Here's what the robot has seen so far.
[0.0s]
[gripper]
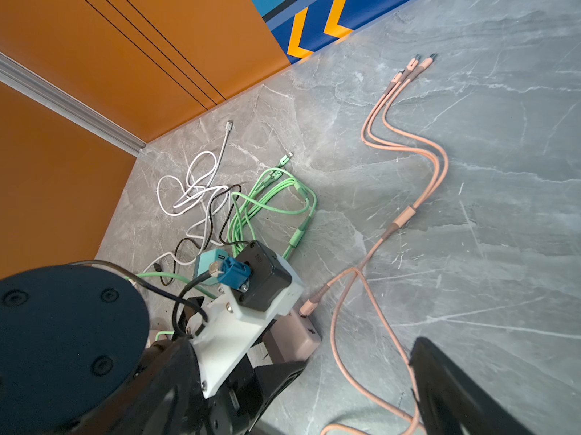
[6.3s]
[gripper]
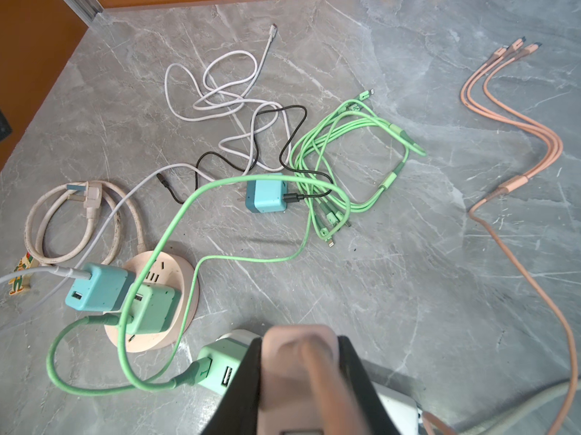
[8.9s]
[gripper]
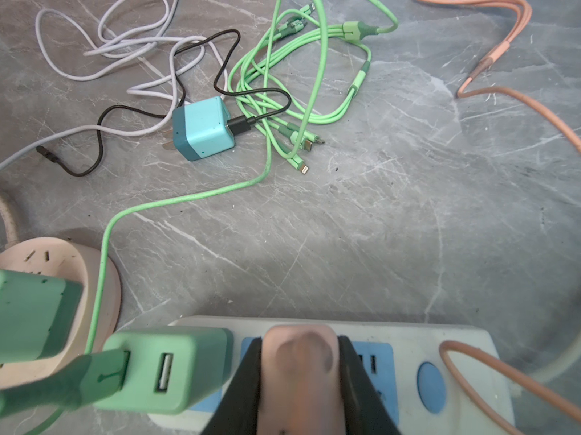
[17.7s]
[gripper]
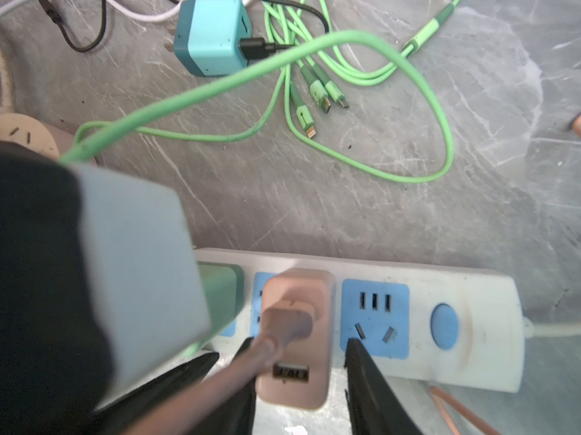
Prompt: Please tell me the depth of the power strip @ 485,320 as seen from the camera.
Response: It's 11.5 centimetres away.

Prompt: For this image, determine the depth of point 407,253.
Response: The depth is 15.2 centimetres.

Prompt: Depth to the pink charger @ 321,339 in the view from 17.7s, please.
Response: 8.3 centimetres, roughly.

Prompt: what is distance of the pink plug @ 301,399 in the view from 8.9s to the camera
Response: About 7.1 centimetres from the camera.

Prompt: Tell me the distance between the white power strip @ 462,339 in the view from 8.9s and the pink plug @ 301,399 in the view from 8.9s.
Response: Just about 10.0 centimetres.

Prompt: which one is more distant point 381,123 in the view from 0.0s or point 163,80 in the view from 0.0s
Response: It's point 163,80 in the view from 0.0s.

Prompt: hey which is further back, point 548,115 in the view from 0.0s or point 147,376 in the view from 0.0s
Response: Point 548,115 in the view from 0.0s.

